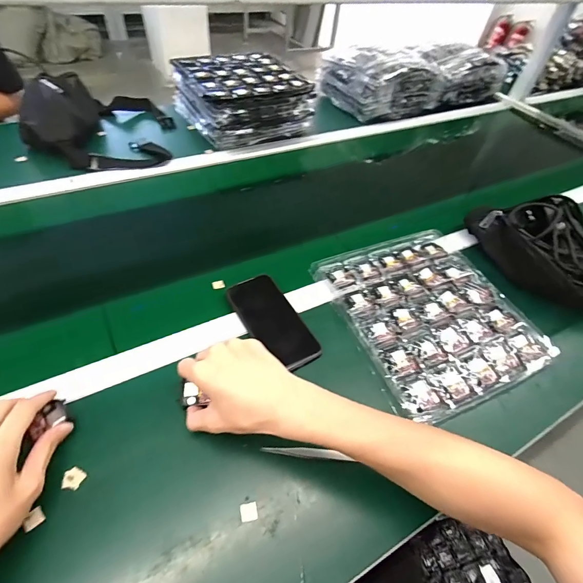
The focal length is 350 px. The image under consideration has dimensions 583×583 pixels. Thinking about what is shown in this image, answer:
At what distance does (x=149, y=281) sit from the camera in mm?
894

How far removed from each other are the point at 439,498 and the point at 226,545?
8.26 inches

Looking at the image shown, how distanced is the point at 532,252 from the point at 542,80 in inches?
47.65

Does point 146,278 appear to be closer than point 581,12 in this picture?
Yes

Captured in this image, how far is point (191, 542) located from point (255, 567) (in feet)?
0.220

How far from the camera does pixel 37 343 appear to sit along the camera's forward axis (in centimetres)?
64.3

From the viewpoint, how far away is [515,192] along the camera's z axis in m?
1.260

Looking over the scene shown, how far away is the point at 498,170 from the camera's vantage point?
49.53 inches

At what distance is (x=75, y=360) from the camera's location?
700 millimetres

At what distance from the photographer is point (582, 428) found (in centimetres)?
125.8

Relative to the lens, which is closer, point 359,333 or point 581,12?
point 359,333

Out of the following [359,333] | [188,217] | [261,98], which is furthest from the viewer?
[188,217]

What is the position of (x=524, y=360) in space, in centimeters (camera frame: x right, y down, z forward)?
(33.0, 9.8, 49.3)

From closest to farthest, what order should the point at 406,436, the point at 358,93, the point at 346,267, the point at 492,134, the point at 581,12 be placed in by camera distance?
the point at 406,436, the point at 346,267, the point at 358,93, the point at 492,134, the point at 581,12

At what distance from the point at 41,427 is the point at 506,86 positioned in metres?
1.656

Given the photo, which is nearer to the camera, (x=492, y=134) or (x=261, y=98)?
(x=261, y=98)

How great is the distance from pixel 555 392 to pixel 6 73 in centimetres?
154.4

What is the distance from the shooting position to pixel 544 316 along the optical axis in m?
0.580

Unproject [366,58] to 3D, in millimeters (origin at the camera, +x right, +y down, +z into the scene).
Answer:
(213, -658, 985)

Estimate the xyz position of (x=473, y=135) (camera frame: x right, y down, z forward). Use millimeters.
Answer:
(666, -572, 1275)

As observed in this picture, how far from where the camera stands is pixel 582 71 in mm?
1342

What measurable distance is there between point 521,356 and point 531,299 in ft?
0.480

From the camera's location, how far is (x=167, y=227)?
0.863 meters
